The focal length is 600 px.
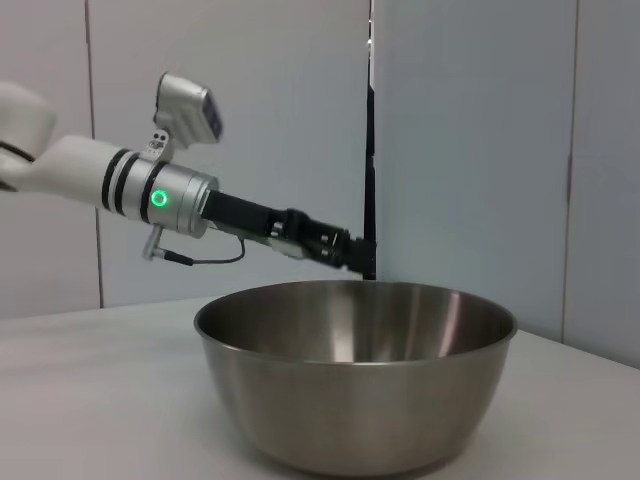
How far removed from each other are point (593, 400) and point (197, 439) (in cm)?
32.3

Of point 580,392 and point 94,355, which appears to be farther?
point 94,355

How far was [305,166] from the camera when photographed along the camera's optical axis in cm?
92.2

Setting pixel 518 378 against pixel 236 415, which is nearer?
pixel 236 415

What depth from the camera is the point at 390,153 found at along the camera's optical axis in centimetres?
96.5

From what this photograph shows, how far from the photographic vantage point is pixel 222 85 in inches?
33.04

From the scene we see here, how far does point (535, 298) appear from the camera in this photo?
2.303 feet

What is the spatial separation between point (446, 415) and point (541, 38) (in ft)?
1.585

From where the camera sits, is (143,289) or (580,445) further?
(143,289)

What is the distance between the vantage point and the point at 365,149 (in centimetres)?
97.4

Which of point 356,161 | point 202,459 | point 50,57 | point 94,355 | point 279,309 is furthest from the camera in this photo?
point 356,161

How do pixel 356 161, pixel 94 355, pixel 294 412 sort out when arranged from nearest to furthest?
pixel 294 412, pixel 94 355, pixel 356 161

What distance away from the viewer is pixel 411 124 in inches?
35.65

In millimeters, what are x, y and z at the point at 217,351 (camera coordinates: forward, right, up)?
(360, -65, -65)

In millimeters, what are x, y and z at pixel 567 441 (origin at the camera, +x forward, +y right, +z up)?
(436, 172, -143)

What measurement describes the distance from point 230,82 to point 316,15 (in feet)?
0.553

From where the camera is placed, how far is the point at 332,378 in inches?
12.86

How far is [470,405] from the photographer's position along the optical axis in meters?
0.360

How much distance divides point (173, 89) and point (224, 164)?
334 millimetres

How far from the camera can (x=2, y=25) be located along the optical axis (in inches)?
27.67

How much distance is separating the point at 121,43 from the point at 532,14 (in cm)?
49.4

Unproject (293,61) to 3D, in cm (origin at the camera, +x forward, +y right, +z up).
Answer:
(88.5, -4.8, 26.2)

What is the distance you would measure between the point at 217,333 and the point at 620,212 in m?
0.405
